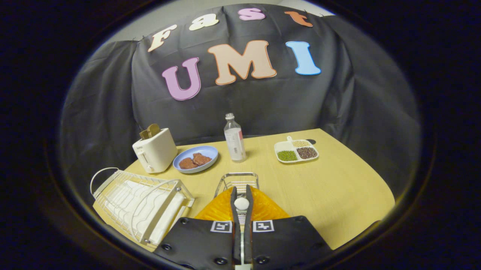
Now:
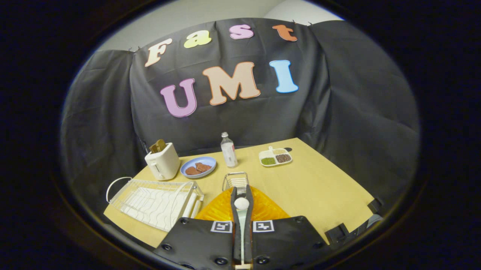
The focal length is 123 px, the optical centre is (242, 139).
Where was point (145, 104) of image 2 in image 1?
[146, 88]
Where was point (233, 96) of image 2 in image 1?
[243, 76]
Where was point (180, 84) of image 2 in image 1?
[183, 64]
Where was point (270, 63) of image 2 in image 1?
[287, 43]
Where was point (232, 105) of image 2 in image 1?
[242, 86]
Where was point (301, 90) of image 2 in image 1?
[324, 74]
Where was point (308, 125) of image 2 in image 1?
[332, 115]
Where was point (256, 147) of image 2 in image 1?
[271, 137]
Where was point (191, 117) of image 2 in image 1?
[194, 100]
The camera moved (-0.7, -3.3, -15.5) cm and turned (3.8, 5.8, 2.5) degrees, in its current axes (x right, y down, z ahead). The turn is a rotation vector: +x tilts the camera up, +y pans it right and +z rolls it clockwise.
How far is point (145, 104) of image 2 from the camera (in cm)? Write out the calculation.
Same point in image 1: (146, 88)
Lens distortion: too large to triangulate
Depth ≈ 72.0 cm
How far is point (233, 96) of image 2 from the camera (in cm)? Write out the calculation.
Same point in image 1: (243, 76)
Lens distortion: too large to triangulate
Depth ≈ 77.1 cm
